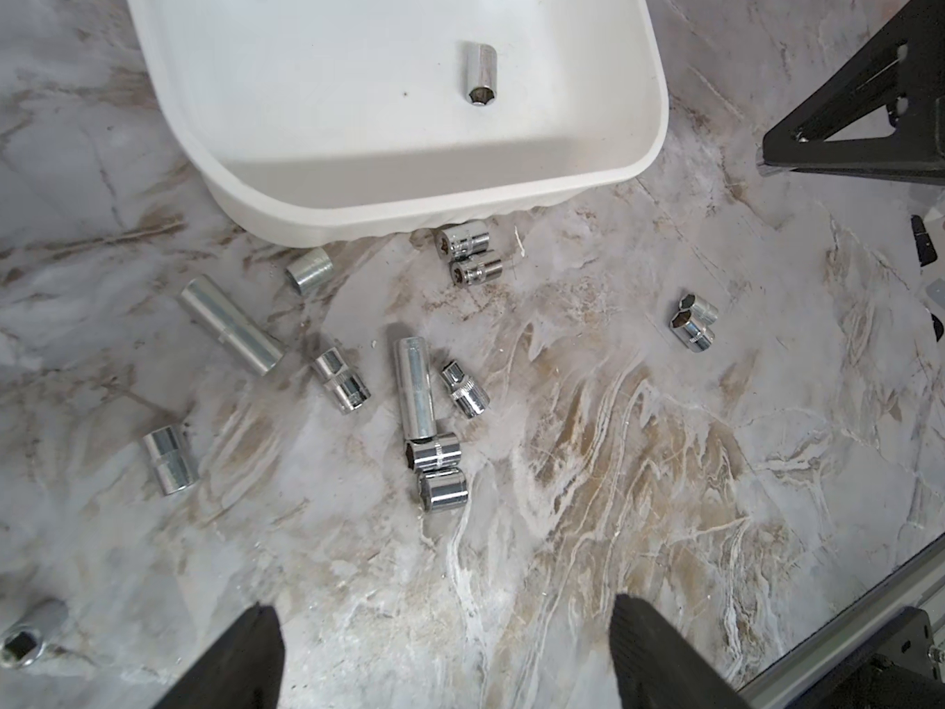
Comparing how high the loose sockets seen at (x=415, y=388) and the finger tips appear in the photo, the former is higher.
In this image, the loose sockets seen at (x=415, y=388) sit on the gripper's left.
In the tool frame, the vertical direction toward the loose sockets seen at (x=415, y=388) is down.
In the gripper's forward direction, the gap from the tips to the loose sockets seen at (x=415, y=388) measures 140 mm.
